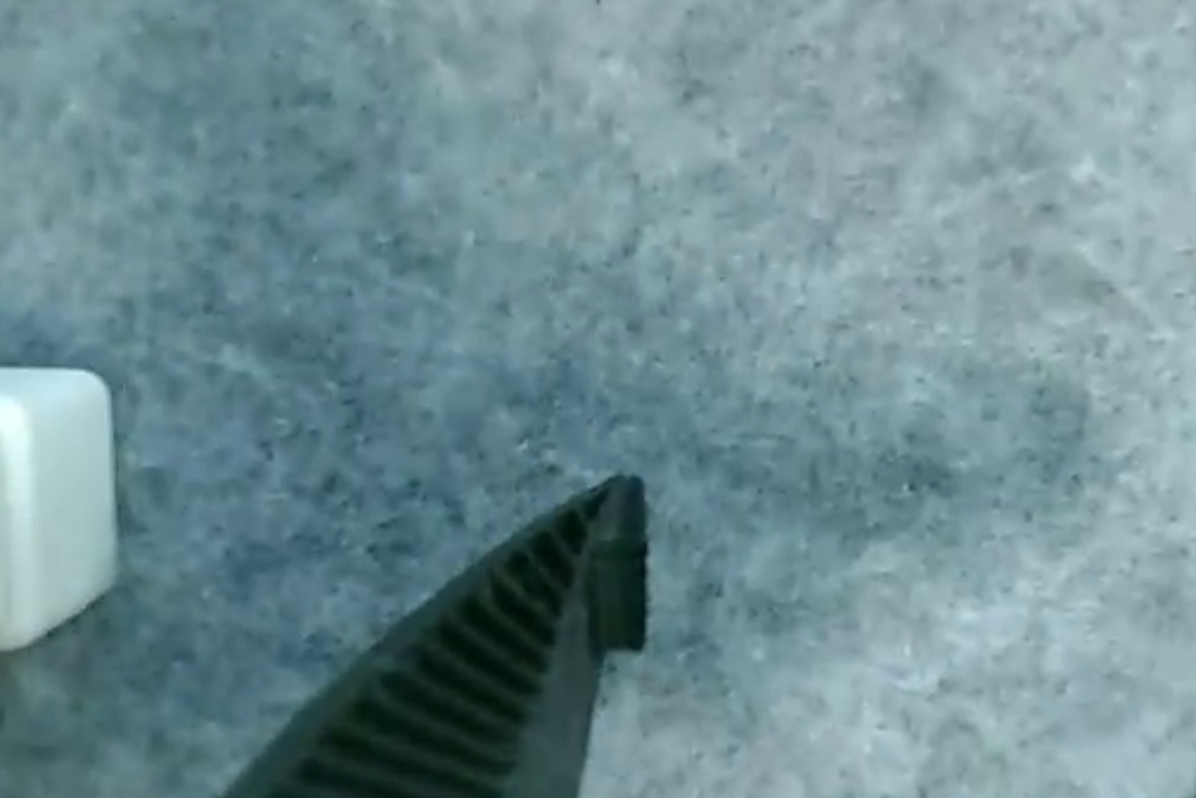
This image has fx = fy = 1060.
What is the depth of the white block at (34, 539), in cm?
12.5
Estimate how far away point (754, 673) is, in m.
0.136
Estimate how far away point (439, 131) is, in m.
0.149
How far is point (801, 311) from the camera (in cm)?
14.5
